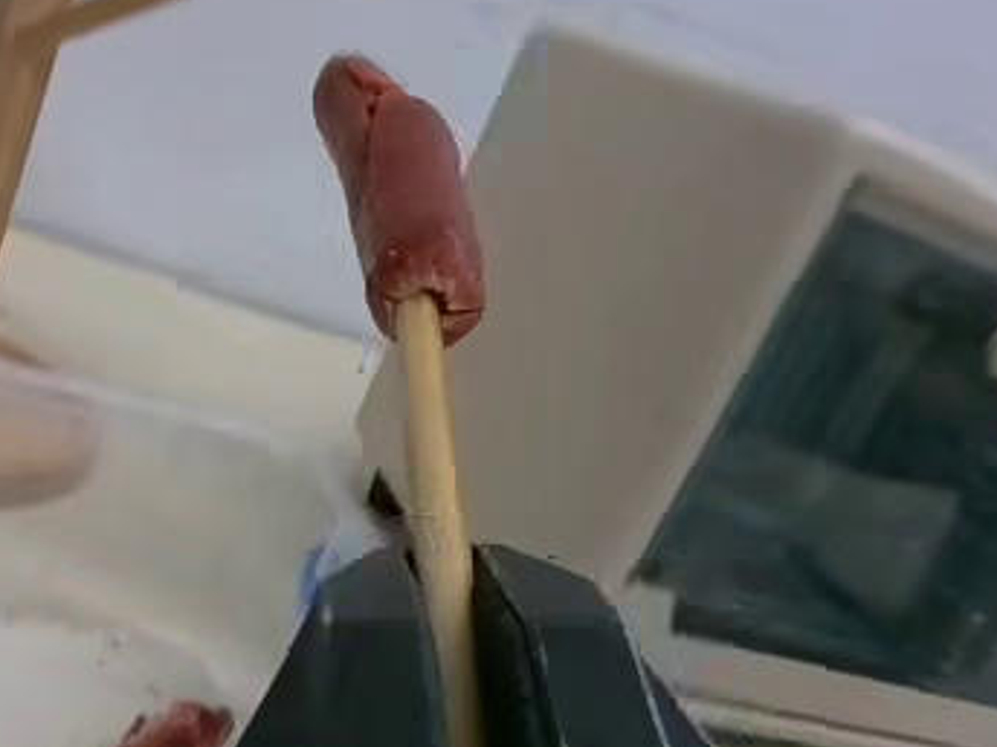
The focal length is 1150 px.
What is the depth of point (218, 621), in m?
0.341
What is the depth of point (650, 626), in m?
0.329
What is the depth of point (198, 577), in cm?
35.9
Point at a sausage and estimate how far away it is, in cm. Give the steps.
Location: (392, 143)
Edges: (348, 213), (462, 181)
Span in pixels = sqrt((462 - 348)^2 + (213 - 181)^2) = 118 px
Actual span ≈ 1.3 cm
Distance = focal length * actual span / span in pixels = 1150 * 1.3 / 118 = 12.7 cm
